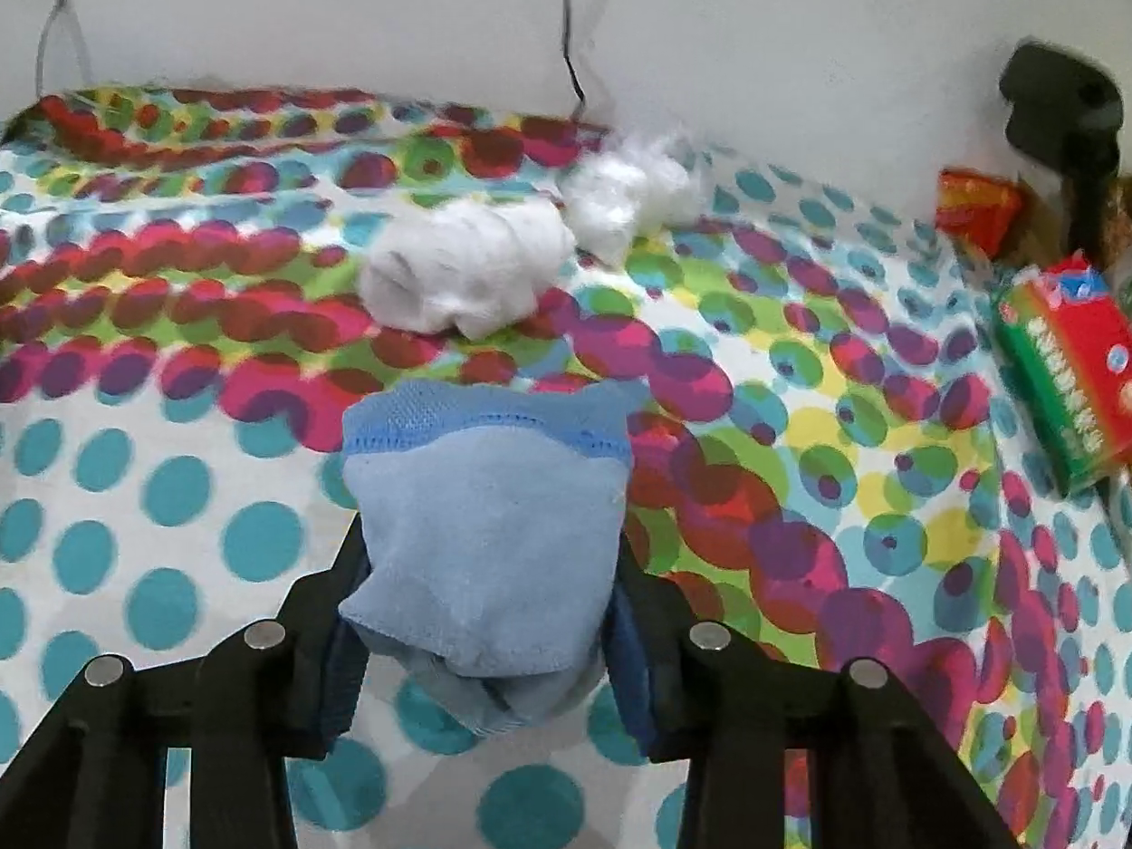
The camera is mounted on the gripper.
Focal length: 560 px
- Suppose the polka-dot cloth at (841, 477) moved straight down the image without any sideways drift. Would it end up in the left half of the frame?
[A] yes [B] no
- [B] no
- If you guide a person sharing the camera's view toward the polka-dot cloth at (841, 477) by clock directions, with 12 straight ahead, is it closer to 3 o'clock or 9 o'clock?
[A] 9 o'clock [B] 3 o'clock
- [B] 3 o'clock
